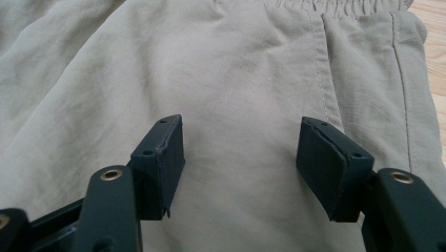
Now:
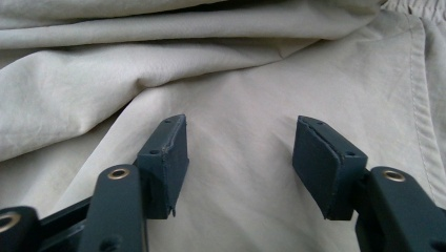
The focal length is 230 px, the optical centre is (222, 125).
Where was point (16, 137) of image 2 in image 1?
out of view
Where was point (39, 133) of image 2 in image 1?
out of view
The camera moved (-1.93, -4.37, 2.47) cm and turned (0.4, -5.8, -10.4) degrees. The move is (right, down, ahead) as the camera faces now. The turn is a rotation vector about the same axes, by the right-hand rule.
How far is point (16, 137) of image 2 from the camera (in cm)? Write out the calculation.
In image 1: out of view, so can't triangulate
Depth by eye ≈ 9.9 cm
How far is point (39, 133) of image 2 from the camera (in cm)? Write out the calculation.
In image 1: out of view, so can't triangulate
Depth by eye ≈ 10.0 cm
